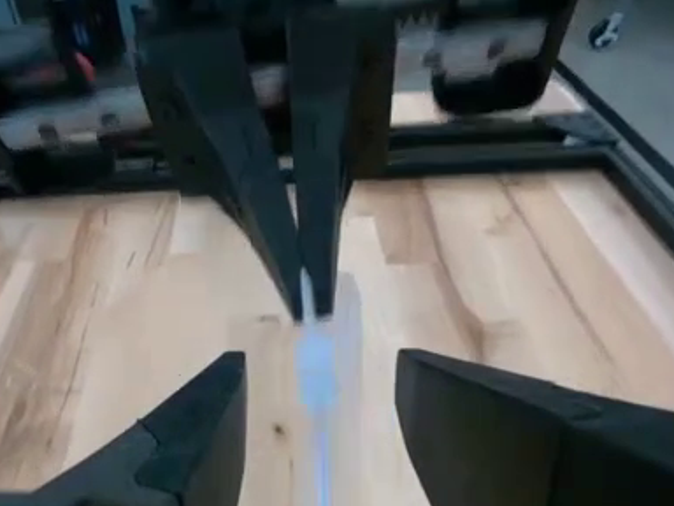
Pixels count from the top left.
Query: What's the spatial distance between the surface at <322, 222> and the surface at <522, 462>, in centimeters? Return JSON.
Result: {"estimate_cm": 8.0}
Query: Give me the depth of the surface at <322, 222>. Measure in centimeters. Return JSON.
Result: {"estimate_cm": 13.6}
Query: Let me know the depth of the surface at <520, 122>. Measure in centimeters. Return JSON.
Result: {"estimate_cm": 60.9}
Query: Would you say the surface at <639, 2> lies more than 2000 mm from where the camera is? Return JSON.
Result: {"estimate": true}
